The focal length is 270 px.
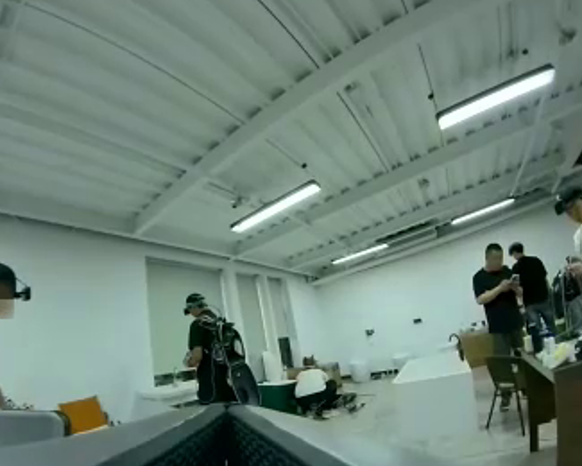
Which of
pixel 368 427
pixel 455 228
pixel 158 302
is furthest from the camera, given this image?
pixel 455 228

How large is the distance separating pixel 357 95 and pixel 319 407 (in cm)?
372.1

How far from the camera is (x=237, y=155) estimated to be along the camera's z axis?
219.8 centimetres

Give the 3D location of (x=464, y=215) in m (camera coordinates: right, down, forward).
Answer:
(3.027, -0.352, 4.567)

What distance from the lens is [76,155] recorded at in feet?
5.96

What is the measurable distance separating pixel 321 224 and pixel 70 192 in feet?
11.81

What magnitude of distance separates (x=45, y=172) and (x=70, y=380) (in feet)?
6.62

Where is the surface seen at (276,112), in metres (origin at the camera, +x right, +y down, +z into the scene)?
(-0.082, -0.903, 1.985)

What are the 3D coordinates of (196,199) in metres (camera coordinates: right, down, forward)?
(-1.071, -0.400, 2.982)

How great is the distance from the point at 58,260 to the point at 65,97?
5.748 ft

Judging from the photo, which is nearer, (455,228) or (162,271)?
(162,271)

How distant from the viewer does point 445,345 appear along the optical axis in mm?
4686

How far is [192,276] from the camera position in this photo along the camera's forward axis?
3.88m

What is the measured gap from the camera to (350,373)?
5.31 meters

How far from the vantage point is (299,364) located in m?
4.86

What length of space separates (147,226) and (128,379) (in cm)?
174.5

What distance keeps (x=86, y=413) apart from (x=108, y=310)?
112.3 cm

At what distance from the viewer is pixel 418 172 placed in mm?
3260

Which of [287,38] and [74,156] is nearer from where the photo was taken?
[287,38]

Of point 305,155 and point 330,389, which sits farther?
point 330,389

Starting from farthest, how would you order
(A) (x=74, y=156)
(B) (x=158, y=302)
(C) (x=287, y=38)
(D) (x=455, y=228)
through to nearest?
(D) (x=455, y=228)
(B) (x=158, y=302)
(A) (x=74, y=156)
(C) (x=287, y=38)

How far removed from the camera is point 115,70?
4.526 ft

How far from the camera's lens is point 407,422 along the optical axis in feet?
7.08
